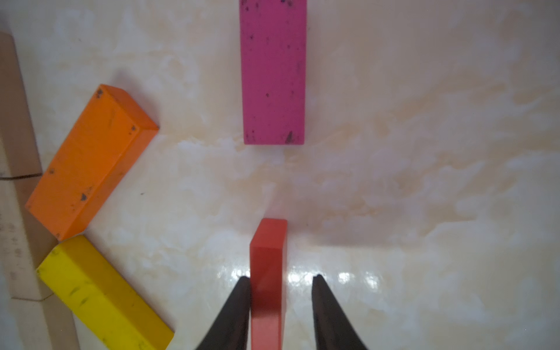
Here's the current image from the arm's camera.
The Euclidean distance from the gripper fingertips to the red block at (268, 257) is 20 millimeters.
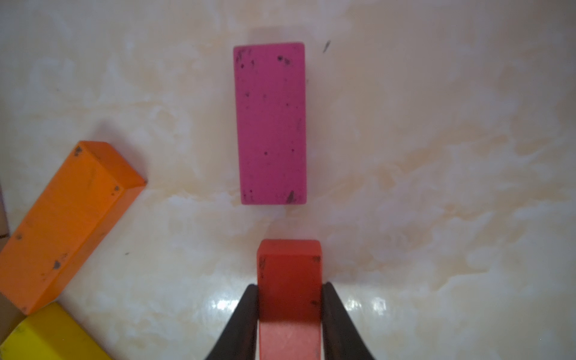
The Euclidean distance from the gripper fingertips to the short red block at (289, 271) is 17 millimeters.
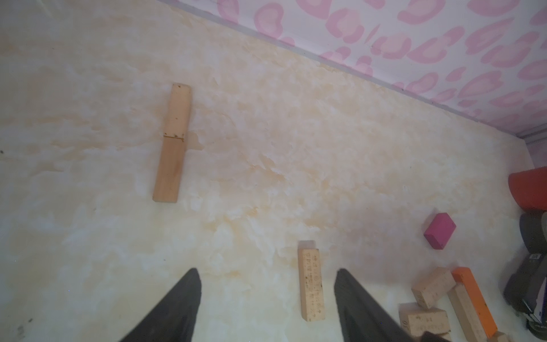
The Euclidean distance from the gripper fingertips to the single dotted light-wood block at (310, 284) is 178 millimeters.
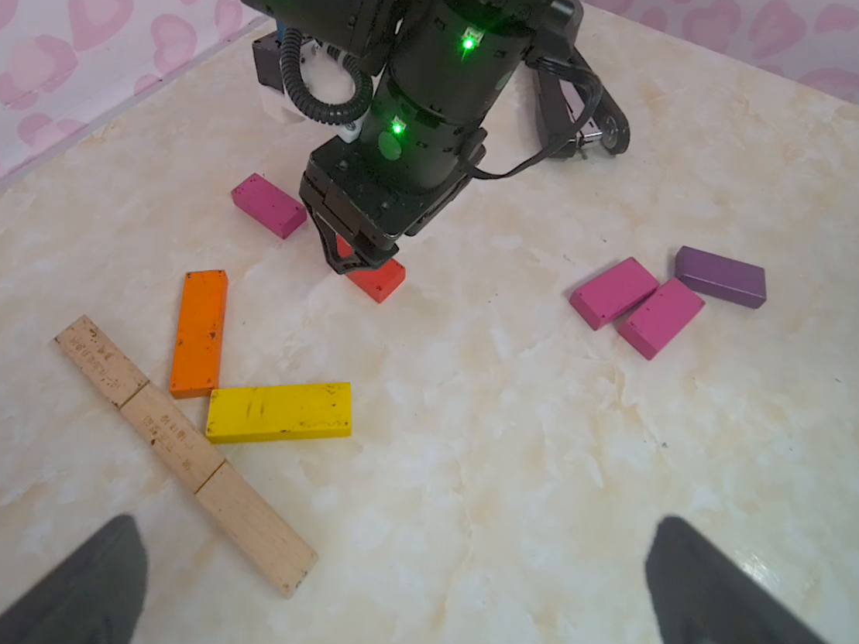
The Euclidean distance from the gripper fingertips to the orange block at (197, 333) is 301 millimeters.
